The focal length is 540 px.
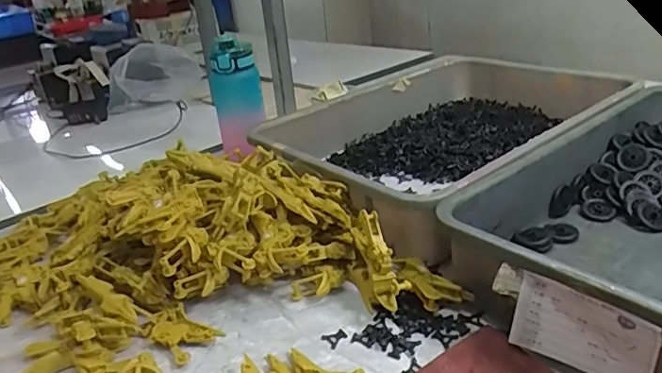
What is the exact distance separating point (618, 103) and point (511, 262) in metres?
0.404

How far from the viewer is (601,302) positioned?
0.408 m

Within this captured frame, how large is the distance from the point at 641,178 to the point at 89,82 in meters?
1.317

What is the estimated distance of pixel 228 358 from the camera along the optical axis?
510 mm

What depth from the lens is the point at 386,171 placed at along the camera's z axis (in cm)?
83.7

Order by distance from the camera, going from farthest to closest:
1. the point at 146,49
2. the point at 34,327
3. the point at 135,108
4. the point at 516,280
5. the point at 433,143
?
the point at 135,108 → the point at 146,49 → the point at 433,143 → the point at 34,327 → the point at 516,280

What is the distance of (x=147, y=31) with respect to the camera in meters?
1.940

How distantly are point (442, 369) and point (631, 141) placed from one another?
452 mm

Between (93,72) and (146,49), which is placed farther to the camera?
(93,72)

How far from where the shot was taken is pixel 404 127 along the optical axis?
3.131 ft

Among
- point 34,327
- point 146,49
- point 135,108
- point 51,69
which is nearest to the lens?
point 34,327

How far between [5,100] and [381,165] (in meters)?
1.557

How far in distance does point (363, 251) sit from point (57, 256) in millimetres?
382

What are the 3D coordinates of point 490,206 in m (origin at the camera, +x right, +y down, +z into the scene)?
(0.171, 0.021, 0.577)

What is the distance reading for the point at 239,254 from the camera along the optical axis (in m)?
0.578

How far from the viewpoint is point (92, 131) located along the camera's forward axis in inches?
54.72

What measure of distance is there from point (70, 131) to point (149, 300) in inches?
38.51

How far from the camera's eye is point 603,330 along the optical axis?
16.32 inches

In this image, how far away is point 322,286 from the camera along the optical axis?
1.867ft

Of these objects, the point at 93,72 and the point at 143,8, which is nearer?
the point at 93,72

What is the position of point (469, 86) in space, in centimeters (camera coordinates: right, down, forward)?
(27.2, -19.7, 106.0)

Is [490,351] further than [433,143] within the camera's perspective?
No

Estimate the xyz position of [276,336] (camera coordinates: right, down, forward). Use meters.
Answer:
(-0.053, 0.148, 0.530)
